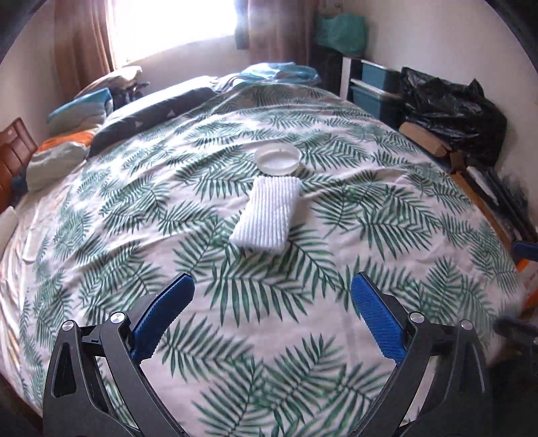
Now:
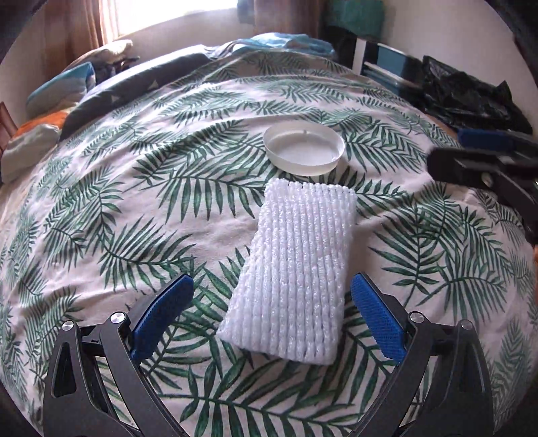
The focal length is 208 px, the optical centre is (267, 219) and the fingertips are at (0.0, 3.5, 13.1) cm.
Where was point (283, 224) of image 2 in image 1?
[261, 195]
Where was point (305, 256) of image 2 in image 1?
[270, 208]
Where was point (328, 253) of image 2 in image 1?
[282, 206]
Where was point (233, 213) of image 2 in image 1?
[238, 195]
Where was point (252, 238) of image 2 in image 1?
[246, 204]
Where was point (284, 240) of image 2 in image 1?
[261, 203]
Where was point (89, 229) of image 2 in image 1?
[147, 209]
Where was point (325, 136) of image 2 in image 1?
[292, 151]
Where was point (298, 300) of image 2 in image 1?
[265, 225]
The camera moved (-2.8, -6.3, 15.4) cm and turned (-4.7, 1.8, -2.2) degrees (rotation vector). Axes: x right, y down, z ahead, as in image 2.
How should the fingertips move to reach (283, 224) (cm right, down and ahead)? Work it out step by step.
Match in image 1: (261, 195)
Lens distortion: small
Without the rotation = (261, 195) rotated by (4.7, -1.8, 2.2) degrees = (256, 177)
Shift in y = 177 - 224 = -47 px
Pixels from centre = 177 - 219 = -42 px
Depth = (focal length × move down - pixels from centre × move ahead) / shift = (208 × (-6.3) - (-42) × 15.4) / (-47) = (-1310.4 - (-646.8)) / (-47) = -663.6 / (-47) = 14.1 cm
Right of the camera = (x - centre x) × depth / focal length = (283 - 267) × 14.1 / 208 = 1.1 cm
Down from the camera = (y - centre y) × depth / focal length = (224 - 219) × 14.1 / 208 = 0.3 cm
From the fingertips = (right, down, depth) - fingertips = (1.1, 0.3, 14.1) - (0.0, 3.5, 13.1) = (1.1, -3.2, 1.0) cm
Is that point where the fingertips would close? no
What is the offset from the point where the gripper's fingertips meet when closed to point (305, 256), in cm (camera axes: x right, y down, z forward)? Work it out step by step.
Match in image 1: (270, 208)
Lens distortion: small
Without the rotation = (270, 208) rotated by (4.7, -1.8, 2.2) degrees = (264, 191)
Shift in y = 191 - 256 = -65 px
Pixels from centre = 191 - 219 = -28 px
Depth = (focal length × move down - pixels from centre × move ahead) / shift = (208 × (-6.3) - (-28) × 15.4) / (-65) = (-1310.4 - (-431.2)) / (-65) = -879.2 / (-65) = 13.5 cm
Right of the camera = (x - centre x) × depth / focal length = (305 - 267) × 13.5 / 208 = 2.5 cm
Down from the camera = (y - centre y) × depth / focal length = (256 - 219) × 13.5 / 208 = 2.4 cm
From the fingertips = (right, down, depth) - fingertips = (2.5, 2.4, 13.5) - (0.0, 3.5, 13.1) = (2.5, -1.1, 0.4) cm
Is that point where the fingertips would close? maybe
